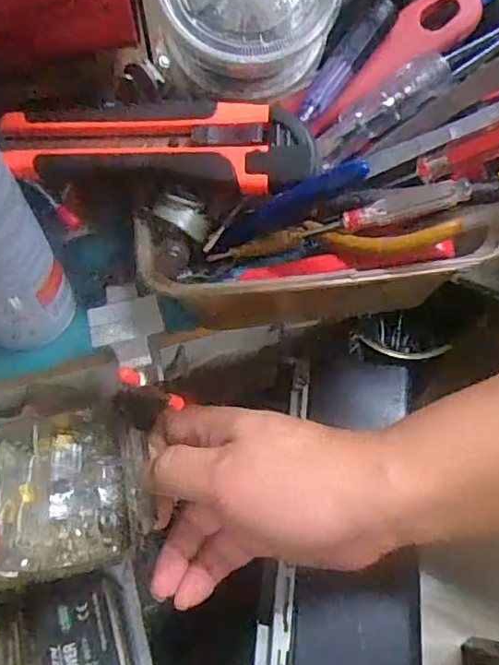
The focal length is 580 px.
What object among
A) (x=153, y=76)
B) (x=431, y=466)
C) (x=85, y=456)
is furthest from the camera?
(x=85, y=456)

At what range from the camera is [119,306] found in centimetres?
27.9

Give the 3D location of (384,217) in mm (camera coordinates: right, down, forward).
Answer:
(58, -50, 247)

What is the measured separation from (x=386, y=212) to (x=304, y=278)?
1.76 inches

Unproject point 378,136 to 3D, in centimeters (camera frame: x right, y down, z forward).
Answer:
(5.9, -8.9, 26.1)

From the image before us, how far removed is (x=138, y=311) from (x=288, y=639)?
19.7 cm

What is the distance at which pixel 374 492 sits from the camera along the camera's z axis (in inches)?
9.85

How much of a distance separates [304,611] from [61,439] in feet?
0.556

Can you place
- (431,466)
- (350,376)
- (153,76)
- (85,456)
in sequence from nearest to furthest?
(431,466)
(153,76)
(85,456)
(350,376)

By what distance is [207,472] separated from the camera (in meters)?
0.266

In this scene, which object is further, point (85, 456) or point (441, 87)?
point (85, 456)

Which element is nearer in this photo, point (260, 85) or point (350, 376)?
point (260, 85)

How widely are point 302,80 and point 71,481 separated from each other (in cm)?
23.9

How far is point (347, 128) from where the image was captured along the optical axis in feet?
0.864

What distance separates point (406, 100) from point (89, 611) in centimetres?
35.8

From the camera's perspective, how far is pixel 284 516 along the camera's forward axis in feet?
0.830

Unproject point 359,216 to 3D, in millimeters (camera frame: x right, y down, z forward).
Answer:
(48, -50, 250)

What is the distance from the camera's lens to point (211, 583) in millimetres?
294

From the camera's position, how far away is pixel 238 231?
0.879 feet

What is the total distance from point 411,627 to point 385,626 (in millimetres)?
16

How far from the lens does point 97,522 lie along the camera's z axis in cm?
31.2

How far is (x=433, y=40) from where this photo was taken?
26.8 cm

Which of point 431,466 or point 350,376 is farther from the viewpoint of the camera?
point 350,376
